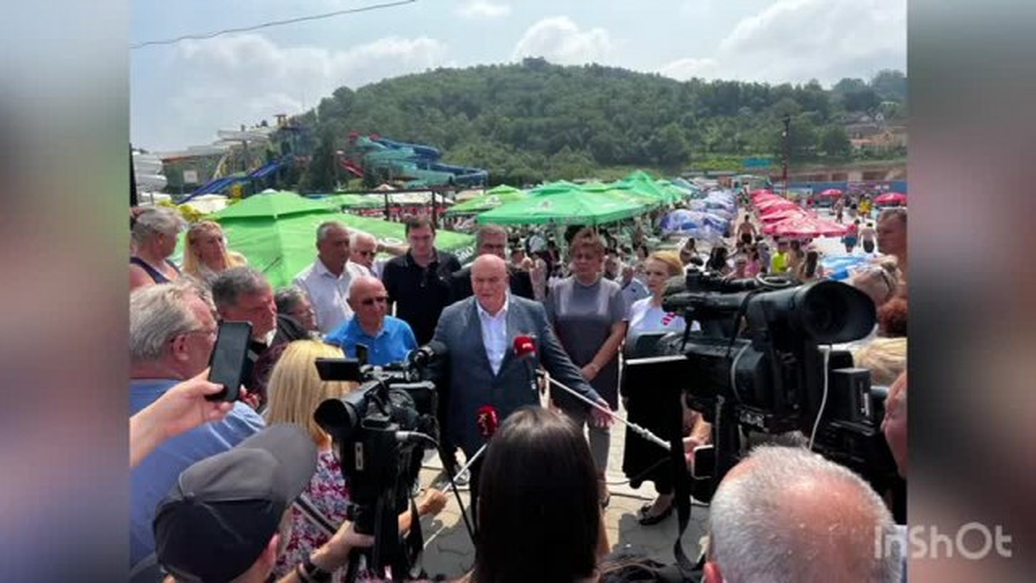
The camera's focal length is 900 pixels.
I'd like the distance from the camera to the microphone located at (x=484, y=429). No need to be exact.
around 2.2 m

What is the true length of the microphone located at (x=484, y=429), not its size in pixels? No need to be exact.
around 0.2 m

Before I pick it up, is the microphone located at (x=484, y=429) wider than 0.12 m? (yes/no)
no

